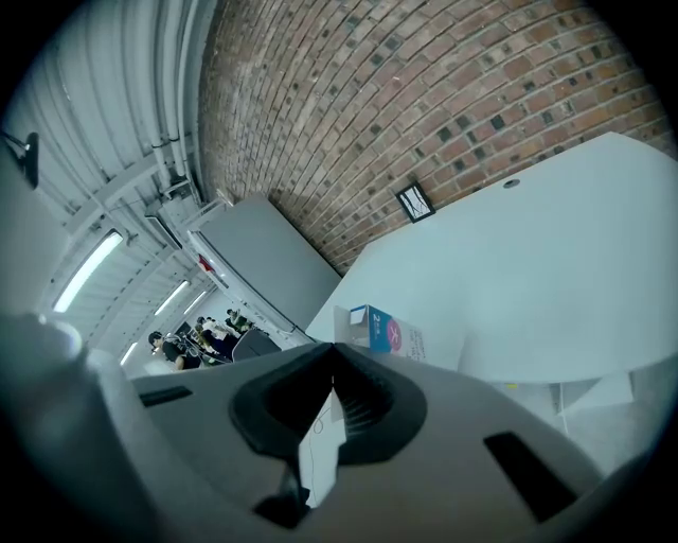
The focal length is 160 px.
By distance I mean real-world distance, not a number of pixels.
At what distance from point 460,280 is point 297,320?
2.949 feet

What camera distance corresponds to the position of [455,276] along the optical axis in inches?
11.78

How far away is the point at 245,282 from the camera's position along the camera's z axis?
2.776 feet

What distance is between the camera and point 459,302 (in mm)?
250

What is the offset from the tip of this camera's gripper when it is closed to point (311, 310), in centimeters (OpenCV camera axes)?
(-16.1, 23.6, 92.5)

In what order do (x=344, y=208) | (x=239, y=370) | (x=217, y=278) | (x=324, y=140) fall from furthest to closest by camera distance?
1. (x=217, y=278)
2. (x=344, y=208)
3. (x=324, y=140)
4. (x=239, y=370)

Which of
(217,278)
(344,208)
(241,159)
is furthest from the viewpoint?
(217,278)

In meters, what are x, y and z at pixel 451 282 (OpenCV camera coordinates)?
(0.240, 0.034, 0.295)

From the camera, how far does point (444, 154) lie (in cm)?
43.8

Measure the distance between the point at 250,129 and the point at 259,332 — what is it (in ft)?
5.207

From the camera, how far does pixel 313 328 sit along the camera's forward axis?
610 millimetres

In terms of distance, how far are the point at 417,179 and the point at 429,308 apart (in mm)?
522

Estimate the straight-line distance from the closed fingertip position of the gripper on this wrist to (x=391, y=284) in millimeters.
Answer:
391

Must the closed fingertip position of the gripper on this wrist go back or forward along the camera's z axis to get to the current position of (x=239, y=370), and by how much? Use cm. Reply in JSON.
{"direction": "back", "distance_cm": 4.8}

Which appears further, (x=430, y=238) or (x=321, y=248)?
(x=321, y=248)

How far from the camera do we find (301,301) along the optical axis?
100.4 cm

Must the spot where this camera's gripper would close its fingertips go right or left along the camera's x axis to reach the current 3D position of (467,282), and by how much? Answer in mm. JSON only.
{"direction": "right", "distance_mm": 262}

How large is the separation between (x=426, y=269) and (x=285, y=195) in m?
1.000

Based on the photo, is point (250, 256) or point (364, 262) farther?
point (250, 256)

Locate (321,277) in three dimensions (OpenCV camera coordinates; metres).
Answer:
(-0.113, 0.077, 1.134)

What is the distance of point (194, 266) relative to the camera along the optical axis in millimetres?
3668

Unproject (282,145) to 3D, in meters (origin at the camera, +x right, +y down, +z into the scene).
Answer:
(-0.307, -0.674, 0.747)

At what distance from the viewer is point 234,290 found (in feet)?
3.422

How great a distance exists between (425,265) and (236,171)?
1511mm

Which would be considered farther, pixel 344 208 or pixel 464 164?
pixel 344 208

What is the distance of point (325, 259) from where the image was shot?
1304mm

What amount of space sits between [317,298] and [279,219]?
612 mm
